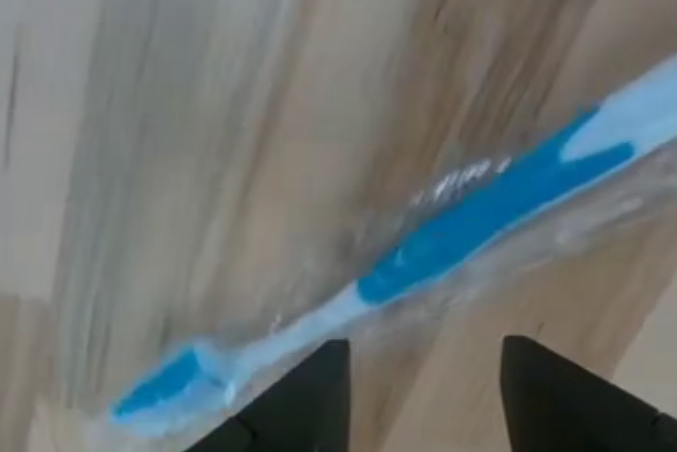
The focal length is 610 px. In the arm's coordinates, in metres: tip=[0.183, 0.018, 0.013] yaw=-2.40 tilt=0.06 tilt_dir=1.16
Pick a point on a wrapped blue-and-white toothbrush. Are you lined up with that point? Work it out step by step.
Wrapped blue-and-white toothbrush: pixel (526, 201)
Going straight down, the gripper lands at: (430, 289)
Error right in the image ≈ 0.018 m
Error up in the image ≈ 0.023 m
Image right, in the arm's axes = (cos(yaw), sin(yaw)) = (cos(-2.40), sin(-2.40)) = (-0.737, -0.675)
Image up, in the arm's axes = (-sin(yaw), cos(yaw)) = (0.675, -0.737)
Move = error right × image right + error up × image up = 0.018 × (-0.737, -0.675) + 0.023 × (0.675, -0.737) = (0.002, -0.029) m
Goal = tip + move = (0.183, 0.018) + (0.002, -0.029) = (0.185, -0.011) m
Distance to move = √(0.002² + (-0.029)²) = 0.029 m
Lined up (within 0.02 m)? 0.029 ≥ 0.02, so no
